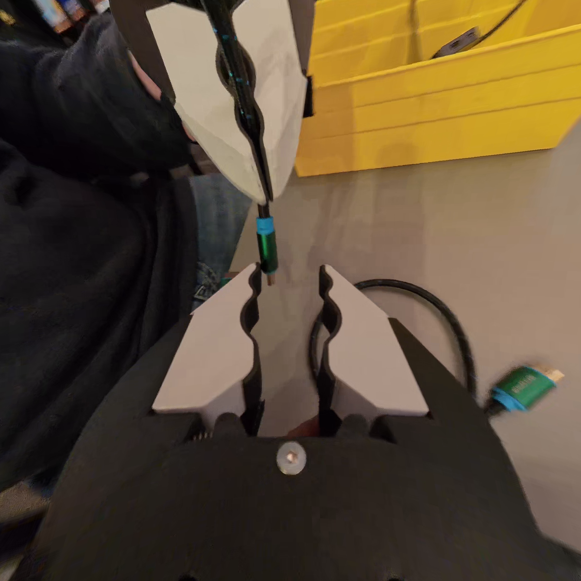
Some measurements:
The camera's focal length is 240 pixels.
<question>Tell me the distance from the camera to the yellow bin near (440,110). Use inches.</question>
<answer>around 8.8 in</answer>
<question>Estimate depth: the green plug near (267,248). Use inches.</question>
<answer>around 5.6 in</answer>
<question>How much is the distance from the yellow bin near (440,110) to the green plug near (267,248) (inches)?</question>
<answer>around 8.8 in</answer>
